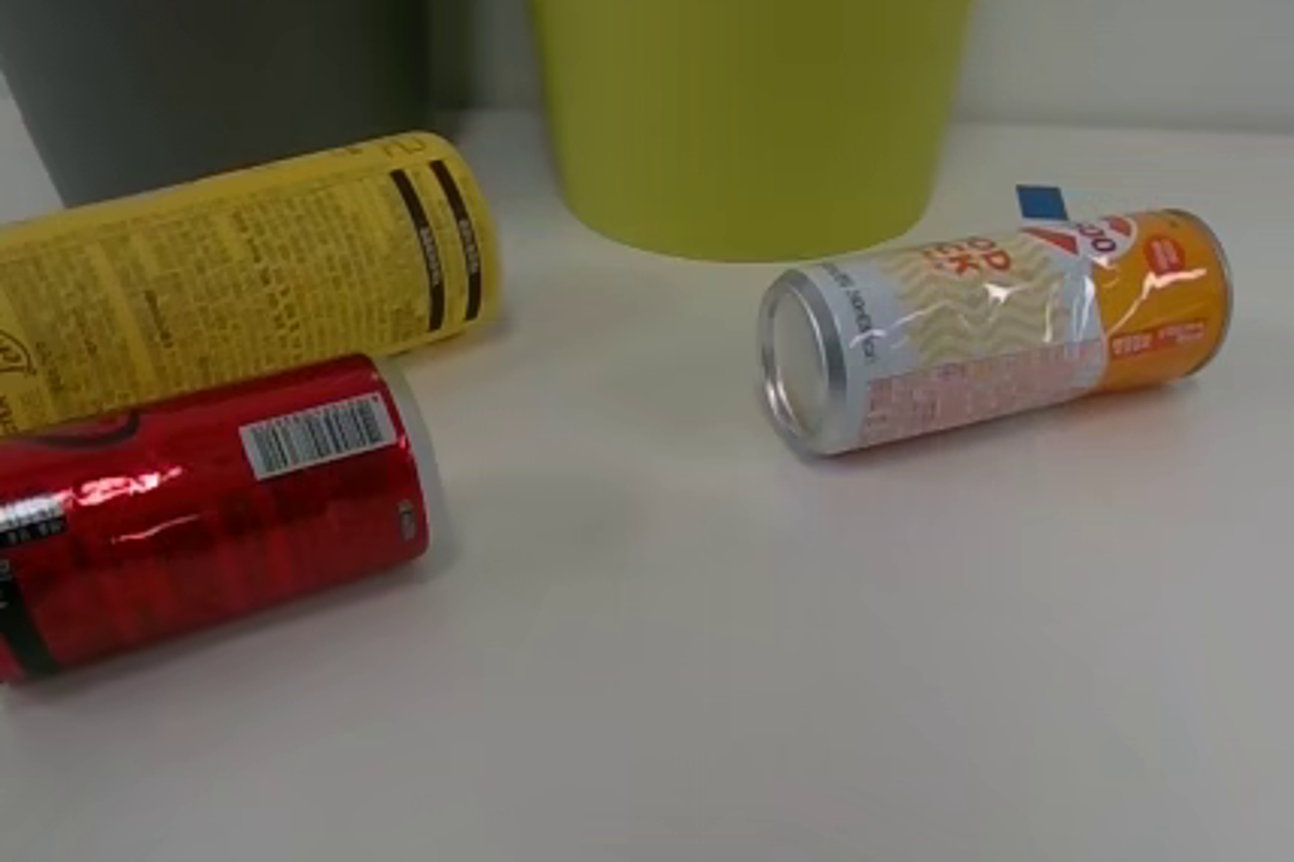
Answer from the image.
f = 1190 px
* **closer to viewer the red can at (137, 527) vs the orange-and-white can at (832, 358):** The red can
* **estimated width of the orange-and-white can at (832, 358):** 5.0 cm
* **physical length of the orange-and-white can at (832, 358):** 13.9 cm
